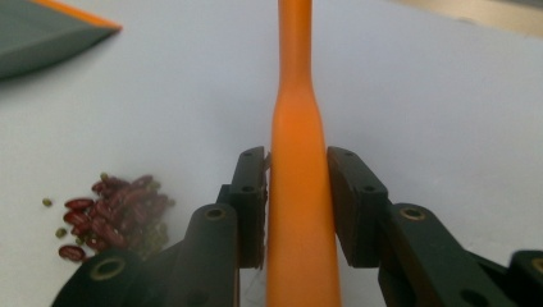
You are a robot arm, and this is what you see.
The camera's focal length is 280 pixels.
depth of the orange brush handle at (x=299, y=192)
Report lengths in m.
It's roughly 0.087 metres from the lens.

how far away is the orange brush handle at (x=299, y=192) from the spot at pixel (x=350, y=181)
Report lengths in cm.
Straight line: 1.6 centimetres.

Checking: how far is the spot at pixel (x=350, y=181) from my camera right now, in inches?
It's about 3.1 inches away.

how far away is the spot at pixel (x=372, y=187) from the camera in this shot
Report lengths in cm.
Its depth is about 7.5 centimetres.

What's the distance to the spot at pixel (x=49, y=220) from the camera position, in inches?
6.4 inches or so.

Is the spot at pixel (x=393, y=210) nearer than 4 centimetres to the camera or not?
nope

